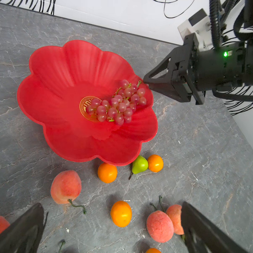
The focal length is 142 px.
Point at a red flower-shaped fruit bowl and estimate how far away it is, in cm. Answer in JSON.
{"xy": [65, 76], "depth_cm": 29.1}
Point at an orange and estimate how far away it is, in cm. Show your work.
Position in the image: (121, 213)
Edges: (110, 213), (132, 213)
Span in the image = 132 - 110 = 22 px
Real span ≈ 3.3 cm
Depth = focal length * real span / span in the image = 142 * 3.3 / 22 = 21.3 cm
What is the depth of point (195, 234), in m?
0.08
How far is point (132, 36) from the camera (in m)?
0.50
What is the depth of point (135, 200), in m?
0.26
